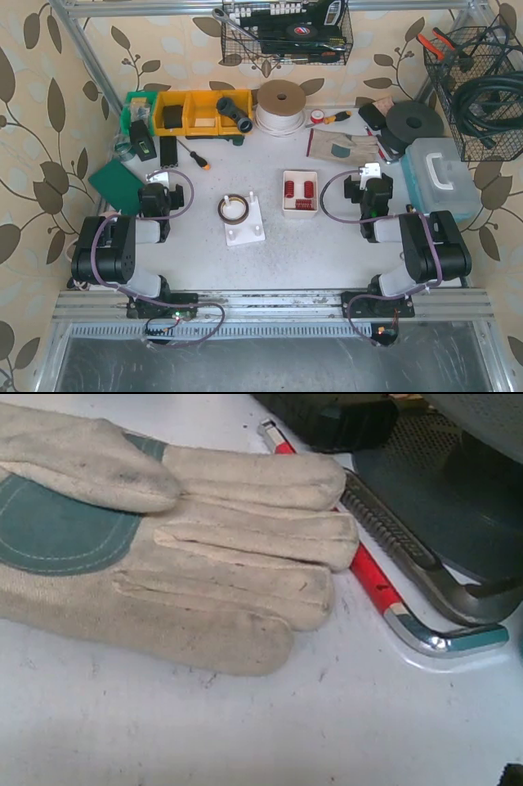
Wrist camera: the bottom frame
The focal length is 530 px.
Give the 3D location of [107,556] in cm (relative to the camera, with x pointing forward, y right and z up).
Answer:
(21.5, -6.4, 1.4)

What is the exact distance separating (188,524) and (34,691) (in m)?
0.101

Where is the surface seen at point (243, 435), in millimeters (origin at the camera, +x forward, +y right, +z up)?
(330, -11, 94)

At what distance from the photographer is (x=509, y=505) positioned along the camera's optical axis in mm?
306

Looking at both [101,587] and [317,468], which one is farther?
[317,468]

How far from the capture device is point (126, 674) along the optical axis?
0.190 m

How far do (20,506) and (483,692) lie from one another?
21.4 centimetres

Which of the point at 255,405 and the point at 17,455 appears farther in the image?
the point at 255,405

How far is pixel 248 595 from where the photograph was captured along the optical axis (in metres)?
0.217

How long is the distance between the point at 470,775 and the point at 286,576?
106mm

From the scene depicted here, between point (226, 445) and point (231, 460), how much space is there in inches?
1.93

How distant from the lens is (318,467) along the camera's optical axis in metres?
0.273

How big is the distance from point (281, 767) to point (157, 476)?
0.435ft

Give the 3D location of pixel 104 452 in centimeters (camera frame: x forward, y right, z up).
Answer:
(24.2, -7.2, 6.3)

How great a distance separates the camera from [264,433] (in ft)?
1.084

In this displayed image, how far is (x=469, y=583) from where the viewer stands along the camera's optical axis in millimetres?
277

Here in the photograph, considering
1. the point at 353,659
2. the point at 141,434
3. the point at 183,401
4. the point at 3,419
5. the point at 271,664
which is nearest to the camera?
the point at 271,664

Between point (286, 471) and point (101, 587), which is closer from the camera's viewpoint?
point (101, 587)

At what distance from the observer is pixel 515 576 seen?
0.281 m

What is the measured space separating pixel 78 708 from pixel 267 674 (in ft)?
0.228

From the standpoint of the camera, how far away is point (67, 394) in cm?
31.4

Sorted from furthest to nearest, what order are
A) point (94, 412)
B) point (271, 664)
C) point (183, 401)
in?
point (183, 401) → point (94, 412) → point (271, 664)

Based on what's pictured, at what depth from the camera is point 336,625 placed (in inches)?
9.23
